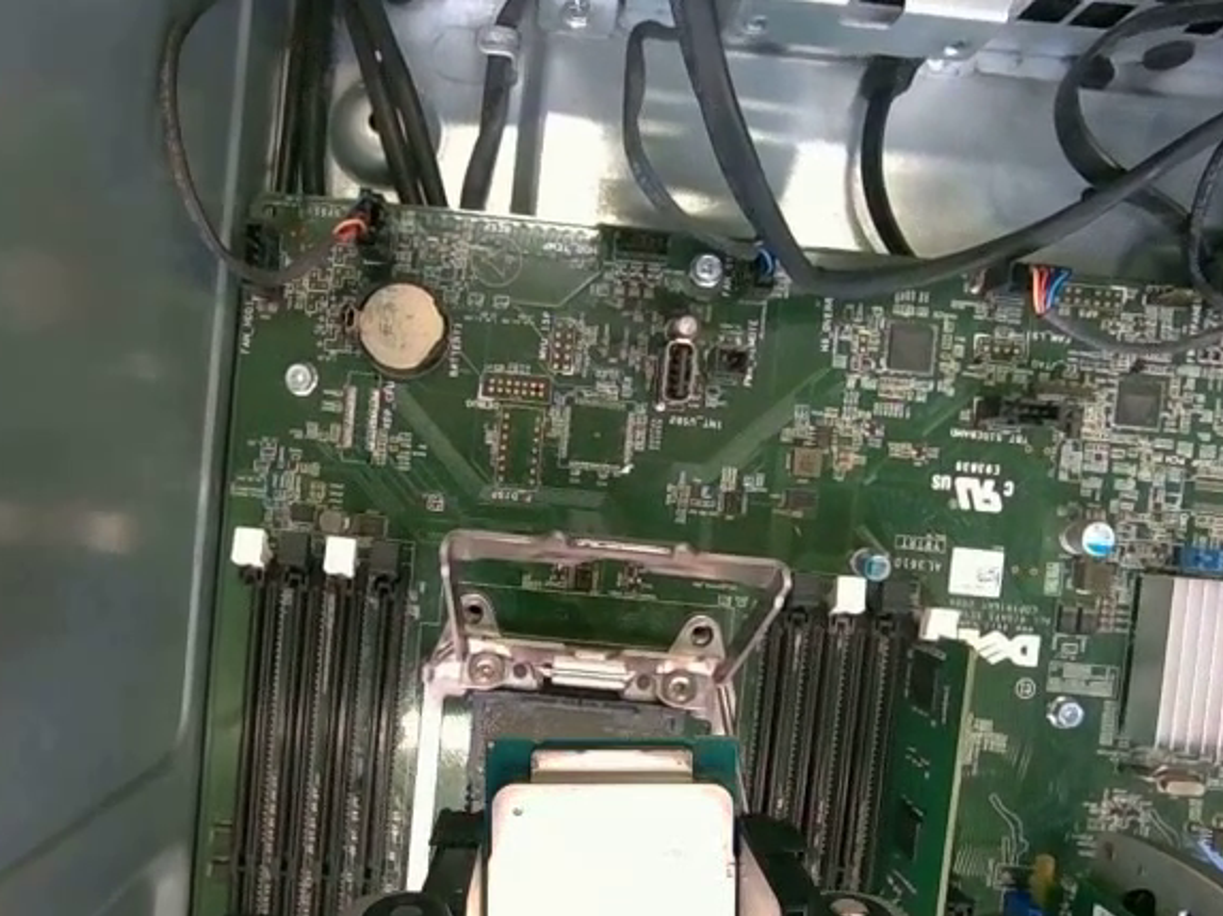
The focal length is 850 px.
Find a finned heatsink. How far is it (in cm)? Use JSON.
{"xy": [1185, 669], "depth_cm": 19.7}
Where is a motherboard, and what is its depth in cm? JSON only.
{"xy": [584, 427], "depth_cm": 20.6}
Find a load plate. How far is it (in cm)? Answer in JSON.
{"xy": [618, 608], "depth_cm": 20.8}
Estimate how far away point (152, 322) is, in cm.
16.8
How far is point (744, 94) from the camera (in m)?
0.217
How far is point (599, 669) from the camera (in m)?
0.202
